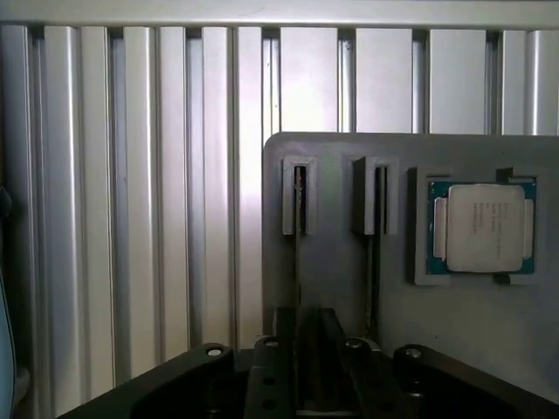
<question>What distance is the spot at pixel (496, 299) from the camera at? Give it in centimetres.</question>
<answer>17.8 centimetres</answer>
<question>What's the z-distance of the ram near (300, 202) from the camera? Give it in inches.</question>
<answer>6.1 inches</answer>
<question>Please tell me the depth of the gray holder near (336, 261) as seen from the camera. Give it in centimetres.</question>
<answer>17.5 centimetres</answer>
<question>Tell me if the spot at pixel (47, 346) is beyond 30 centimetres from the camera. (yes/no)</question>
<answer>no</answer>
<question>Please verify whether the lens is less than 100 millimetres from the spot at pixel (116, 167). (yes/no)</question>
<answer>no</answer>
